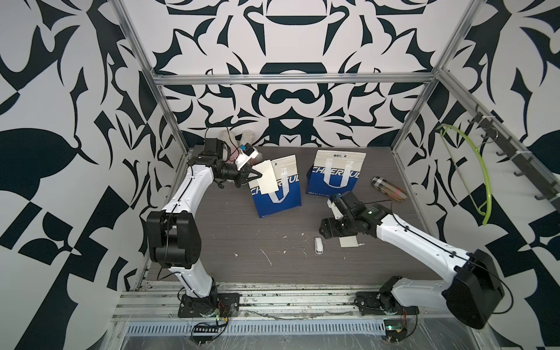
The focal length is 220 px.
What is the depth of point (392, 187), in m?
1.026
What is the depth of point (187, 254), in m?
0.472
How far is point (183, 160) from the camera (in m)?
1.241
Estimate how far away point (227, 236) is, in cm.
91.5
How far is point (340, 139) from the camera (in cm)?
123.5
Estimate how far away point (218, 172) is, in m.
0.680
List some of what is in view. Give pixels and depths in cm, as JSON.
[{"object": "small white stapler", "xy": [319, 248], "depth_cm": 84.7}]
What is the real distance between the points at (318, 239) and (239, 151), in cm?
46.8
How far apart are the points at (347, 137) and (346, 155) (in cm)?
41.6
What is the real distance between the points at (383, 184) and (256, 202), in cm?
60.8
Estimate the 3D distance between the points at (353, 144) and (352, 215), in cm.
71.7
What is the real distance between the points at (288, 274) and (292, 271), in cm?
1.8
